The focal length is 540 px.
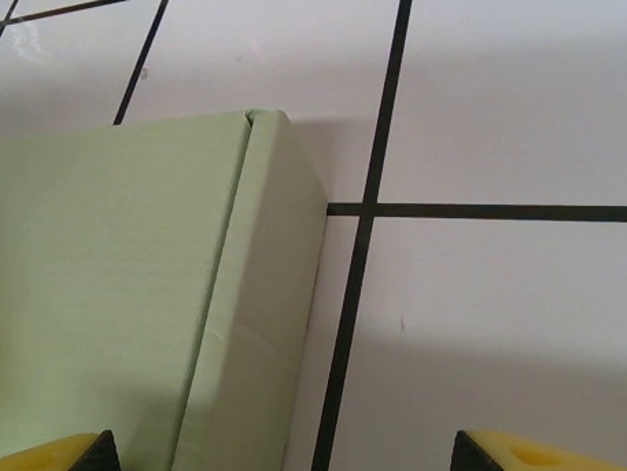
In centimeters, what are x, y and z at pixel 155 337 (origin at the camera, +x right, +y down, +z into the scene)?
(-3.1, 2.0, 10.3)

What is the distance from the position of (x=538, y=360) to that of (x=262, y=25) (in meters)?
0.14

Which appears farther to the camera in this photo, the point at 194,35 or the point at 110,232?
the point at 194,35

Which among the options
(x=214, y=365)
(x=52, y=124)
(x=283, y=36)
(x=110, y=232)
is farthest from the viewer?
(x=52, y=124)

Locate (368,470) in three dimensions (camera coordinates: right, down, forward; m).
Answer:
(0.012, 0.051, 0.115)

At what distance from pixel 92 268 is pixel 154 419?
39mm

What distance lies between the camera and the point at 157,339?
102 mm

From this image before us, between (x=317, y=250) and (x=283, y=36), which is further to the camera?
(x=283, y=36)

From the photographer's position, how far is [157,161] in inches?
4.76

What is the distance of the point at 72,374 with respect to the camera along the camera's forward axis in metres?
0.10

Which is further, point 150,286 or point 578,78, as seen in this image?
point 578,78

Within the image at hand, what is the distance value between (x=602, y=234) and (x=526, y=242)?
1.5 centimetres

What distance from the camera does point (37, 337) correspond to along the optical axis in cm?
11.2

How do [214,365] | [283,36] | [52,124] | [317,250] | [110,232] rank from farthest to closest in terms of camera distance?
[52,124] → [283,36] → [317,250] → [110,232] → [214,365]

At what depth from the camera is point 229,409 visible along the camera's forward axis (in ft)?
0.32

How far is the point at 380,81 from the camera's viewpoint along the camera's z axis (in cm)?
16.2

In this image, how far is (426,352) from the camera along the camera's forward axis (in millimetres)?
123

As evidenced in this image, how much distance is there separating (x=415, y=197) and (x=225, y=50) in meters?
0.09

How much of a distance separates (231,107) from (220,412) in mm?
111

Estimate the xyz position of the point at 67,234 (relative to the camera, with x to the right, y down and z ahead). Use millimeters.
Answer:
(-57, 0, 122)

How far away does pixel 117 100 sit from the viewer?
0.20 meters

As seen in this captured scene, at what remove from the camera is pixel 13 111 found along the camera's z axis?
0.728ft

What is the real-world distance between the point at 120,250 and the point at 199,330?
0.03 m
